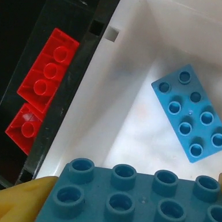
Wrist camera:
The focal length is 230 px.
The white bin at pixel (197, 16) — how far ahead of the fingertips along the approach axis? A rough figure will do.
46 mm
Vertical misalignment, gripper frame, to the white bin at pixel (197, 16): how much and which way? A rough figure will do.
62 mm up
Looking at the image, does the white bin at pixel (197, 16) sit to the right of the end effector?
yes
